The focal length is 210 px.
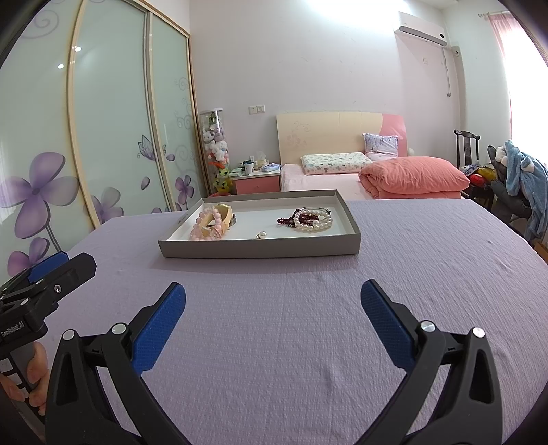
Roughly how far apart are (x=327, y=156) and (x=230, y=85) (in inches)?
51.15

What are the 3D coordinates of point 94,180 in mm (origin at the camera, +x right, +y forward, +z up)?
(-947, 799, 221)

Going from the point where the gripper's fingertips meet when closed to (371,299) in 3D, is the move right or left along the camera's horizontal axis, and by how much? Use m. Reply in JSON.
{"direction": "right", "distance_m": 0.047}

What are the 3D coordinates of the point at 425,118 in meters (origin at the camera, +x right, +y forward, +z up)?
(1.885, 1.871, 1.285)

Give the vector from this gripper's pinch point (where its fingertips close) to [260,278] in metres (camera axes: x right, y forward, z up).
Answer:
(-0.018, 0.142, -0.037)

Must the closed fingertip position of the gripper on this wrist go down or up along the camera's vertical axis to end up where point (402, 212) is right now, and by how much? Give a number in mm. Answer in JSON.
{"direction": "up", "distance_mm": 57}

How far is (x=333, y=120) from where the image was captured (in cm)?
197.1

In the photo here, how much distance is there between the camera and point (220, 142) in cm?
200.7

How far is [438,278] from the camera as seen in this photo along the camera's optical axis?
21.4 centimetres

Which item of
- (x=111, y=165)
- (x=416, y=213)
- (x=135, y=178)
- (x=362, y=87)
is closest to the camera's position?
(x=416, y=213)

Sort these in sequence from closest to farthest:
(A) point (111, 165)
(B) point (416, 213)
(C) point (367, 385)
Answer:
(C) point (367, 385) → (B) point (416, 213) → (A) point (111, 165)

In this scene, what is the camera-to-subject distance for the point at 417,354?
48 millimetres

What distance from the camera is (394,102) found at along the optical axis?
1848mm

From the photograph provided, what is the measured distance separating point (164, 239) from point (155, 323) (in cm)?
30.3

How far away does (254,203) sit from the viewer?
48.5 cm

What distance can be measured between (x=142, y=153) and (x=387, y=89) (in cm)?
251.3

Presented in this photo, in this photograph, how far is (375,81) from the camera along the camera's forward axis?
177.3 centimetres

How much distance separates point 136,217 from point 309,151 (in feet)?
6.235

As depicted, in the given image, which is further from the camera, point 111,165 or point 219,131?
point 219,131

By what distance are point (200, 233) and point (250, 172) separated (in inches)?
68.70

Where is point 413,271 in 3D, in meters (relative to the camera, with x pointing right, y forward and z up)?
(0.190, 0.236, -0.067)

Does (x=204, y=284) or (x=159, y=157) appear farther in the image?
(x=159, y=157)

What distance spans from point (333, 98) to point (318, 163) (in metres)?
0.845

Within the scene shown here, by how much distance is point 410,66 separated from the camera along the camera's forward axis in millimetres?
1600

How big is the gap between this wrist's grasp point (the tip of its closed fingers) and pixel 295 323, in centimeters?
9.9

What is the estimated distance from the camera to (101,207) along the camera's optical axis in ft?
2.814
